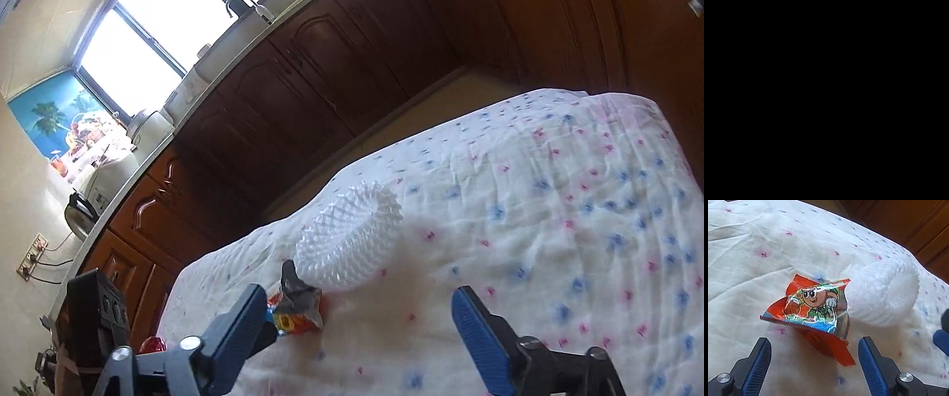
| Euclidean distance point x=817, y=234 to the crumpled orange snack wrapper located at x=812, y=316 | 12.2 cm |
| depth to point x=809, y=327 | 11.7 cm |
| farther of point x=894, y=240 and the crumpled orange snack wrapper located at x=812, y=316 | point x=894, y=240 |
